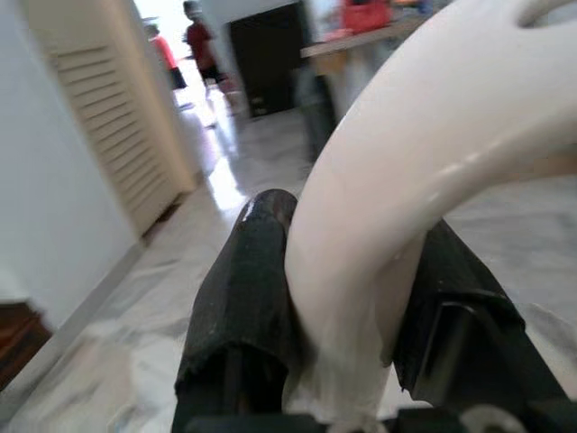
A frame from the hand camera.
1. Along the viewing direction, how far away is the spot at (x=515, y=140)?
It's 2.1 in away.
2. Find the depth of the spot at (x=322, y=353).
The depth is 2.5 in.
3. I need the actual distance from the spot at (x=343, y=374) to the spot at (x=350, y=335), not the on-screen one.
approx 0.5 in
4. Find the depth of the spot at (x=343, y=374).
2.6 in, roughly.
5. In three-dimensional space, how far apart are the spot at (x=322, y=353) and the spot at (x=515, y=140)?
Just about 1.8 in.
